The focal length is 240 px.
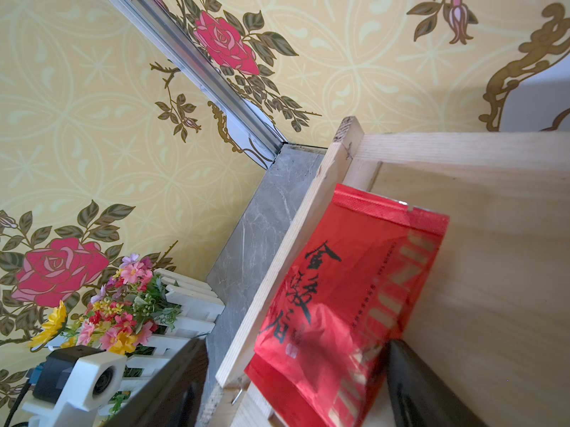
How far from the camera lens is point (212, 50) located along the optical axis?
0.443 metres

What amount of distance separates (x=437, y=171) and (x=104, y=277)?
59.1 cm

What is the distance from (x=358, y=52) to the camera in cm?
28.0

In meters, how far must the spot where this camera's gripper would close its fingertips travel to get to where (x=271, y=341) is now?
0.020

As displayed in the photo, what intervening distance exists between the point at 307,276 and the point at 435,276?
0.185 ft

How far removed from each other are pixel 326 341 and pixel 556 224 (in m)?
0.098

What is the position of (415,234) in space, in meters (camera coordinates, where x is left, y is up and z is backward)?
(-0.056, -0.008, -0.101)

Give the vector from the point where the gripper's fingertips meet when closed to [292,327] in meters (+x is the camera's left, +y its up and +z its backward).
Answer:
(0.000, 0.003, -0.013)

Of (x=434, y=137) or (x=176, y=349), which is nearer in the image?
(x=434, y=137)

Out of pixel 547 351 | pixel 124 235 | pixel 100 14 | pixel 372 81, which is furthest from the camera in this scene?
pixel 124 235

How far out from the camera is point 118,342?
34.9cm

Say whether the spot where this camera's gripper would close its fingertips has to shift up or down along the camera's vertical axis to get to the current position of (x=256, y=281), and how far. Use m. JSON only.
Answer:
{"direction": "down", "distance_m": 0.069}

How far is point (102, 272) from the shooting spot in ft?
1.594

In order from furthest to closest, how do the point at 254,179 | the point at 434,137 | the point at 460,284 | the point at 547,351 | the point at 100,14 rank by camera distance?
the point at 254,179 > the point at 100,14 > the point at 434,137 > the point at 460,284 > the point at 547,351

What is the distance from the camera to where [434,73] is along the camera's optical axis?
25.0cm

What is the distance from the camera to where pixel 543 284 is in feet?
0.276

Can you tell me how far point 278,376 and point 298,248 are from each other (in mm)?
62

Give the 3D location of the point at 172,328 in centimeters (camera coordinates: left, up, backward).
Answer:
(18.5, -17.7, -40.1)

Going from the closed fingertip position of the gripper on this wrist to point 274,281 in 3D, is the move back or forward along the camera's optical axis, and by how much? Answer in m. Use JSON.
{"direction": "forward", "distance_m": 0.044}

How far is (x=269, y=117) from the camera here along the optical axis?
21.84 inches

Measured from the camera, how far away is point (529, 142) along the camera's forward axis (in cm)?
10.4

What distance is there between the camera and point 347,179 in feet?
0.506

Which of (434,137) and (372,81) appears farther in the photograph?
(372,81)

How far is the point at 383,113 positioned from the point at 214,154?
0.385 m

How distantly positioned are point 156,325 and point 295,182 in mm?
351

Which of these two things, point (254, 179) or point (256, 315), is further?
point (254, 179)

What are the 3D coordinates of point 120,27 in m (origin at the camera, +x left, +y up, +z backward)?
(0.275, 0.290, -0.411)
